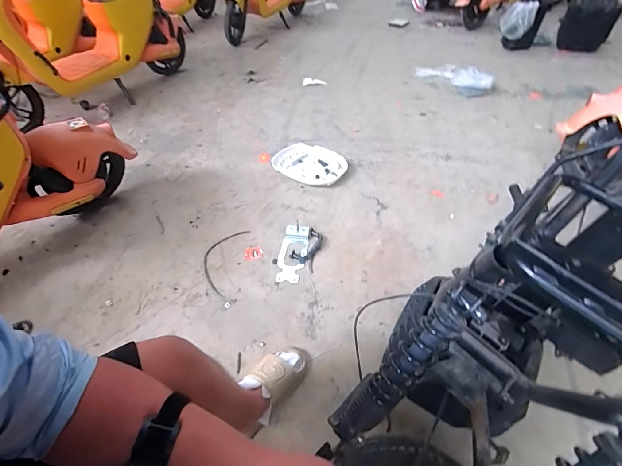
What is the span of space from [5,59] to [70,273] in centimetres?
120.6

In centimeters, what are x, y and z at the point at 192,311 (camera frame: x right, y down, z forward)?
(-39.1, 25.7, 105.8)

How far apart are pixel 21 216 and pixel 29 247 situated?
230mm

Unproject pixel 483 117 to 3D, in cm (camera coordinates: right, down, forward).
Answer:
(99.7, -66.6, 186.1)

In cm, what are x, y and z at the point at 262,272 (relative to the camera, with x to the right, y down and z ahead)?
(-17.3, 14.1, 116.1)

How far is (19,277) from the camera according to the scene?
115.6 centimetres

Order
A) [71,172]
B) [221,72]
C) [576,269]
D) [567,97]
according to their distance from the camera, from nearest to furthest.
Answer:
[576,269]
[71,172]
[567,97]
[221,72]

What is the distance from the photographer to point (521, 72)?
85.96 inches

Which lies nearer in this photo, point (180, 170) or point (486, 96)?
point (180, 170)

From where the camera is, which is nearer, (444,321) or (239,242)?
(444,321)

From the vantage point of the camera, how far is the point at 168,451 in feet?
1.04

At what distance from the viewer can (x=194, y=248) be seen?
4.063ft

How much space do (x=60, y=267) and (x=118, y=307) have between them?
32.4cm

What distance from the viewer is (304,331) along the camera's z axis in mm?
998

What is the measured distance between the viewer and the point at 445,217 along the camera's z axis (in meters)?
1.34

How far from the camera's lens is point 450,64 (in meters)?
2.44

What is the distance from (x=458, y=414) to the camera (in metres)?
0.79

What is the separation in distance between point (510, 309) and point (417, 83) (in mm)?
2062

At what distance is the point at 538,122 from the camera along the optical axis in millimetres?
1771

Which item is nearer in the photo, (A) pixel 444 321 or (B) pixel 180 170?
(A) pixel 444 321

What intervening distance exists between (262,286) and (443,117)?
152.8 centimetres

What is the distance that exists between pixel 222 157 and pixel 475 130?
4.566 feet

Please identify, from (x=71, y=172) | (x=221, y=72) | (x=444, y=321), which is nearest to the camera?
(x=444, y=321)
